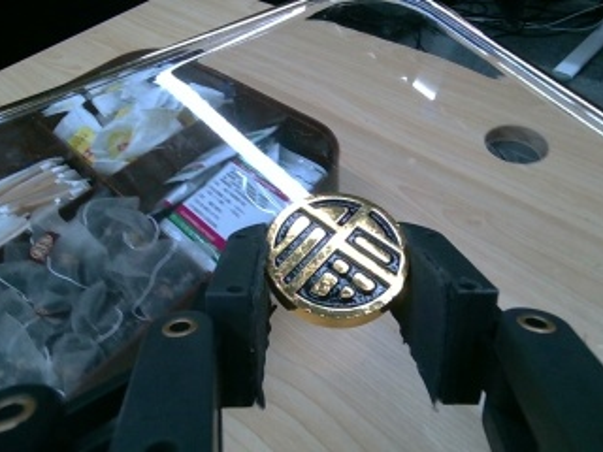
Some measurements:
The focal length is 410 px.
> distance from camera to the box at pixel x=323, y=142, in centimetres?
27.5
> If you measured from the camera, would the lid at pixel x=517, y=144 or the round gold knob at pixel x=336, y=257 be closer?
round gold knob
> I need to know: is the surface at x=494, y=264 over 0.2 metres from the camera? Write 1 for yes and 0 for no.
1
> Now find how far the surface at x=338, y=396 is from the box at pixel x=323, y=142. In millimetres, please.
159
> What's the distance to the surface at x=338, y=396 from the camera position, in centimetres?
22.9
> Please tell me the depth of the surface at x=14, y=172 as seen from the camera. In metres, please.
0.322
